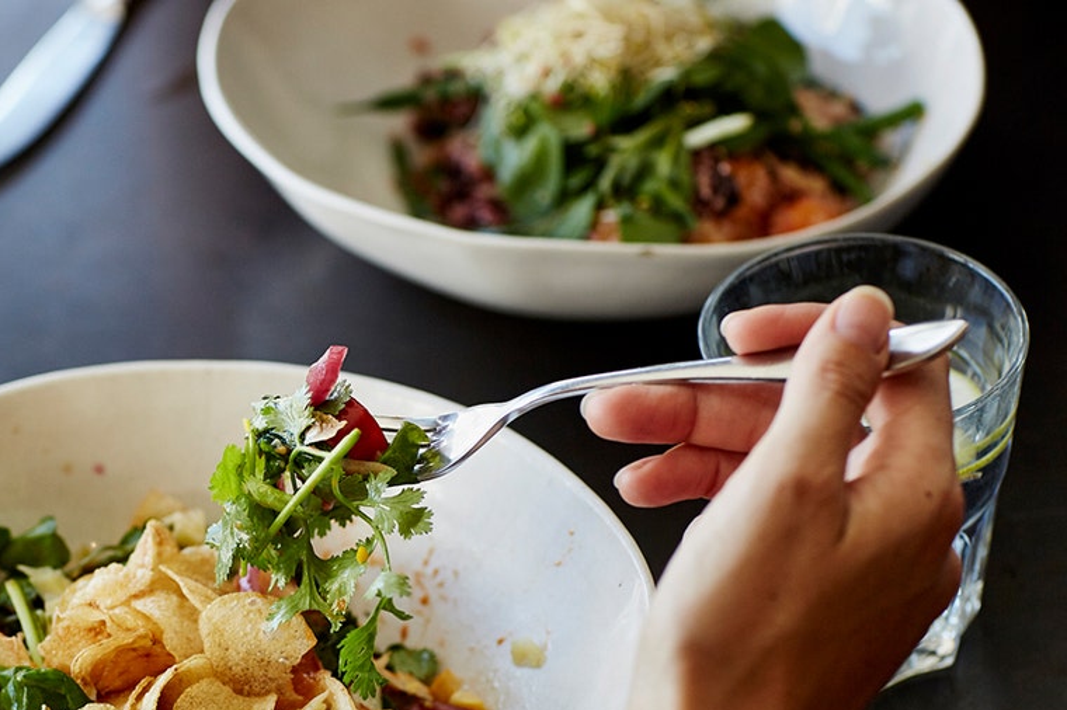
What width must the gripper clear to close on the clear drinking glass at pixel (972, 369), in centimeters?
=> approximately 8.1 cm
